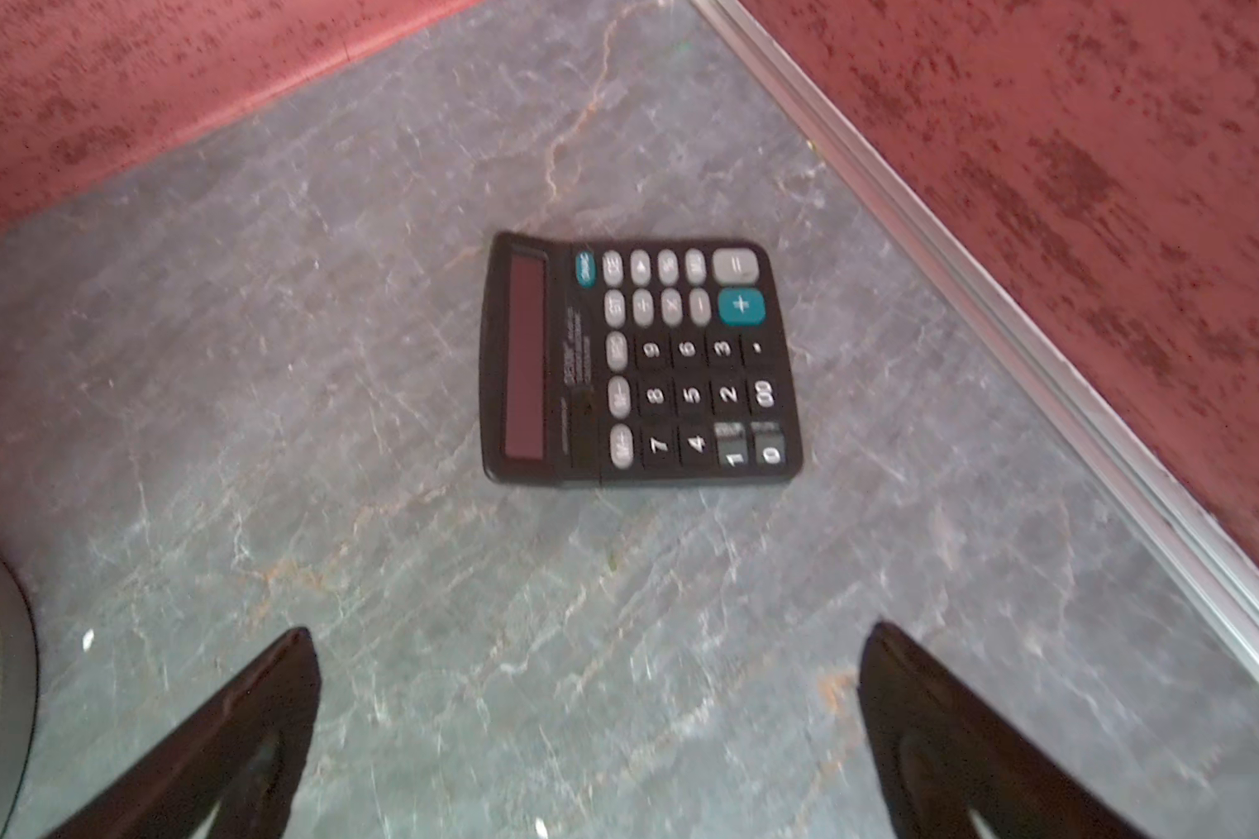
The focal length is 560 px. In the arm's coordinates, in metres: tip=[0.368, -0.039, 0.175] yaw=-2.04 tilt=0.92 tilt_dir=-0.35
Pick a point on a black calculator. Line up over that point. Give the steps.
Black calculator: at (640, 359)
Going straight down, the gripper lands at: (639, 647)
Error right in the image ≈ 0.006 m
Error up in the image ≈ 0.114 m
Image right, in the arm's axes = (cos(yaw), sin(yaw)) = (cos(-2.04), sin(-2.04)) = (-0.452, -0.892)
Image up, in the arm's axes = (-sin(yaw), cos(yaw)) = (0.892, -0.452)
Move = error right × image right + error up × image up = 0.006 × (-0.452, -0.892) + 0.114 × (0.892, -0.452) = (0.099, -0.057) m
Goal = tip + move = (0.368, -0.039) + (0.099, -0.057) = (0.467, -0.096) m
Distance to move = √(0.099² + (-0.057)²) = 0.114 m
Lined up to begin with (within 0.02 m)? 0.114 ≥ 0.02, so no
